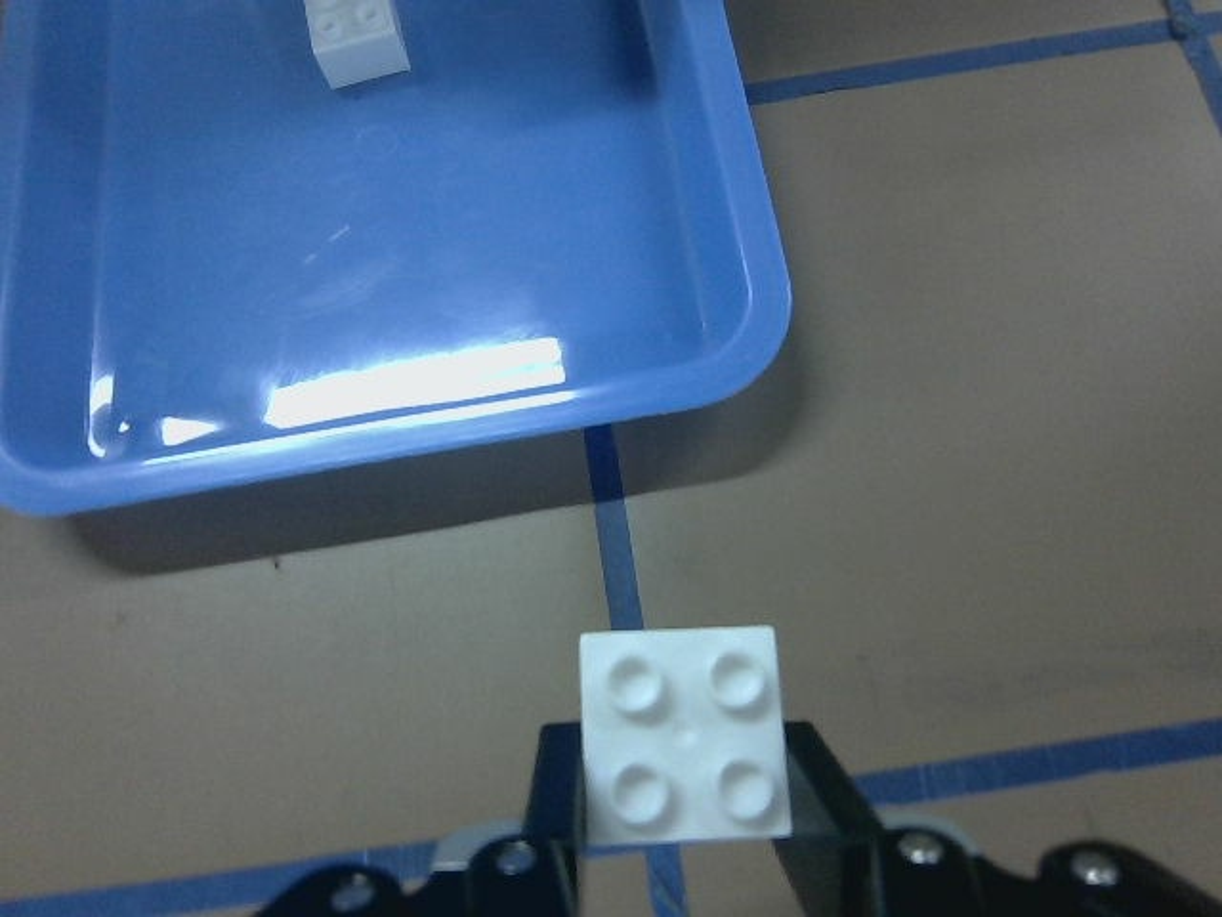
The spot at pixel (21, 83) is 0.026 metres above the table.
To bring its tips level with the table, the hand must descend 0.104 metres.
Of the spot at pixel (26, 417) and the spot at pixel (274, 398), the spot at pixel (274, 398) is lower.
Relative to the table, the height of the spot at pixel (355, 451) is 0.030 metres.
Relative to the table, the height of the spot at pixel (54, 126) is 0.016 metres.
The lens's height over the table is 0.274 metres.
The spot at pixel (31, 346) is 0.019 metres above the table.
